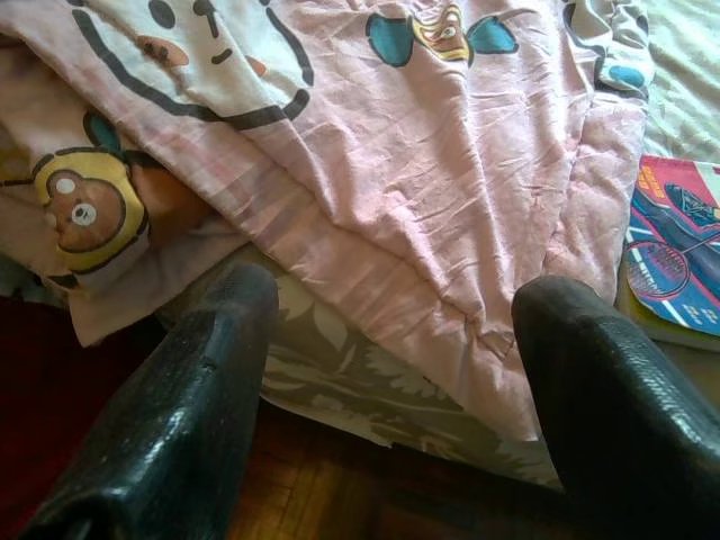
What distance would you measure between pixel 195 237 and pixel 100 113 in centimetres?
10.0

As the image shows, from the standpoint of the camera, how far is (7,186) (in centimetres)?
31.0

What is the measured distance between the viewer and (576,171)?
0.334 meters

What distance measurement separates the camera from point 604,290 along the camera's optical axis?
294 mm

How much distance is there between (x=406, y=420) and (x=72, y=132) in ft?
1.166

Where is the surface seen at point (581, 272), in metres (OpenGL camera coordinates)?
(0.145, -0.001, -0.299)

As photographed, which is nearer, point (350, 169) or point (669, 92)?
point (350, 169)

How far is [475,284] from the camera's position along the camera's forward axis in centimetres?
31.0

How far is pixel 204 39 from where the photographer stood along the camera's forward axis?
317 mm

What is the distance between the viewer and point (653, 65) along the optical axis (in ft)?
1.311

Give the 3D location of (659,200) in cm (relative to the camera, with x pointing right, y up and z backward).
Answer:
(22.0, 5.2, -33.1)

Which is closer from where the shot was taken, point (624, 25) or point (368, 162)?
point (368, 162)

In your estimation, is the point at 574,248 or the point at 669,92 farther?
the point at 669,92

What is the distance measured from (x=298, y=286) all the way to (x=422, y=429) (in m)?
0.202

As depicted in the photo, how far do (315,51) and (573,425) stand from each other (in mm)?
368

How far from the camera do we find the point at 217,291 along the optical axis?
84mm

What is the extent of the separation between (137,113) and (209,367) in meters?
0.285

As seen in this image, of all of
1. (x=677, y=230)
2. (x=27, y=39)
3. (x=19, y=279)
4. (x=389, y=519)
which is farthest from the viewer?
(x=389, y=519)

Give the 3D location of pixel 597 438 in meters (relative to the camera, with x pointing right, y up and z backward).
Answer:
(0.036, -0.025, -0.068)

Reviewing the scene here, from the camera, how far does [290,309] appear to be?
0.353 m

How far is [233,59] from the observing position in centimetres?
31.5

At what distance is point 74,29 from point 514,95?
0.322 metres

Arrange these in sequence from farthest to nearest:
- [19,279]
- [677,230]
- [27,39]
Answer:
1. [19,279]
2. [677,230]
3. [27,39]
